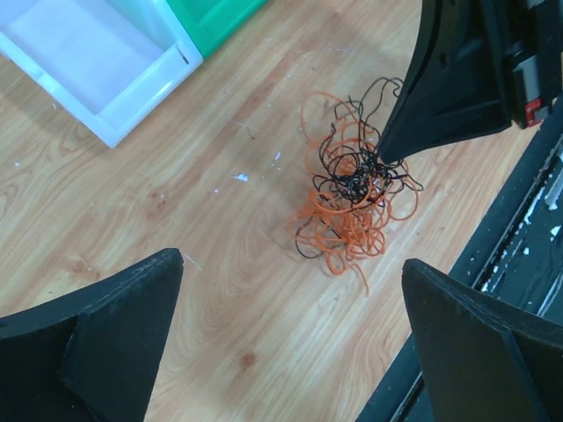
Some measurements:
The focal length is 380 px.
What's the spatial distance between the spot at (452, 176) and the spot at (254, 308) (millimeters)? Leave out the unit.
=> 249
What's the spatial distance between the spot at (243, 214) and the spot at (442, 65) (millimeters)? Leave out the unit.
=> 224
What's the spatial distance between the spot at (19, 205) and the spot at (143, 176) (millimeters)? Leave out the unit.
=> 112
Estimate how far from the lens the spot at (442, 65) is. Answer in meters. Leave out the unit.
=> 0.202
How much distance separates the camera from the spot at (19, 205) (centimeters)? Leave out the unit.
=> 35.0
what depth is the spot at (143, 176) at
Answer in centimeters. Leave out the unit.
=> 36.6
